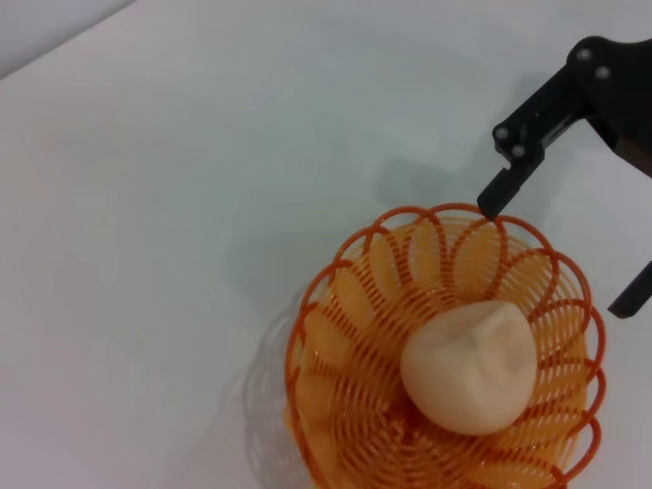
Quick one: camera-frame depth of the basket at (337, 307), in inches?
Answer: 13.4 in
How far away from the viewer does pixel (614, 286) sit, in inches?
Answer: 15.4 in
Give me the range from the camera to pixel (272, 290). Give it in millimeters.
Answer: 361 mm
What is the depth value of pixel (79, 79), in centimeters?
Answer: 44.8 cm
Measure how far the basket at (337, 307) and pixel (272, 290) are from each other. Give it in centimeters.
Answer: 4.3 cm
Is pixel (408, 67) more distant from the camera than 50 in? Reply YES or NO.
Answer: NO
